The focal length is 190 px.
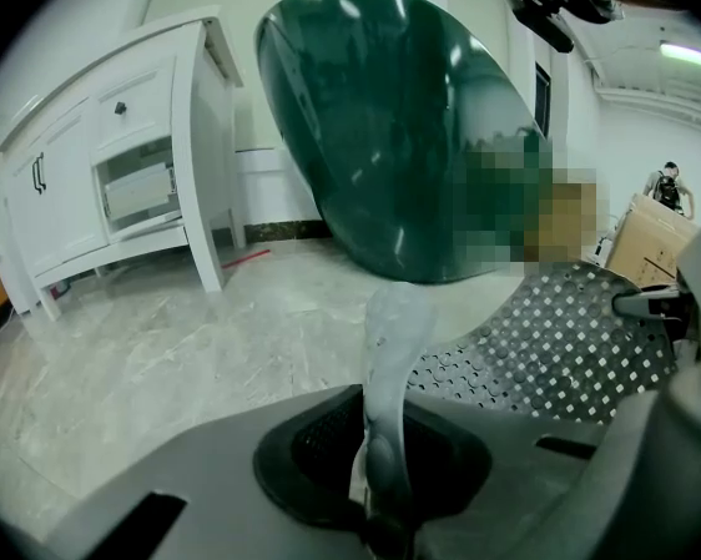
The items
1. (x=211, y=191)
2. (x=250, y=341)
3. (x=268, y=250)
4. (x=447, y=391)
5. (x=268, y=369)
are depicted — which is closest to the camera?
(x=447, y=391)

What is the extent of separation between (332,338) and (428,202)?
1.213ft

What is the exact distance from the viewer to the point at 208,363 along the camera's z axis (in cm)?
28.7

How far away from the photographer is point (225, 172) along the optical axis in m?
0.675

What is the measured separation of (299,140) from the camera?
400 mm

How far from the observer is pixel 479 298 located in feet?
1.585

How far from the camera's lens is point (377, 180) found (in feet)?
1.303

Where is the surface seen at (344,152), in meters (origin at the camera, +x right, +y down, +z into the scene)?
(-0.015, -0.278, 0.374)

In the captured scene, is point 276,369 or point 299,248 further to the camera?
point 299,248

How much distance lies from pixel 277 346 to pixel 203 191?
472mm

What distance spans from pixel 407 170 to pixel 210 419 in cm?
56.5

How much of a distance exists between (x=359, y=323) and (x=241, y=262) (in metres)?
0.571

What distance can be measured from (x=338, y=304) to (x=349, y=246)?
213 millimetres

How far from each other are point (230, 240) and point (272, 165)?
0.412 metres

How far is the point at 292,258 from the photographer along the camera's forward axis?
0.727 m

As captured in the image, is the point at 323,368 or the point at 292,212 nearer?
the point at 323,368

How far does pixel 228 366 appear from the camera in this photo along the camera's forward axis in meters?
0.287

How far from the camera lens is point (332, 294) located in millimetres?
497

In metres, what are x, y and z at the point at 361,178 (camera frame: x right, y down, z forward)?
(0.022, -0.231, 0.406)

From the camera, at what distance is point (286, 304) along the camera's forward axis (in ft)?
1.494

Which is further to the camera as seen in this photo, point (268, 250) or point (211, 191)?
point (268, 250)

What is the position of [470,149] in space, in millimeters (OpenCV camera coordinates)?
(252, -290, 321)

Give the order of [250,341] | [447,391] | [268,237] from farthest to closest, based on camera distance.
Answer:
[268,237] > [250,341] > [447,391]
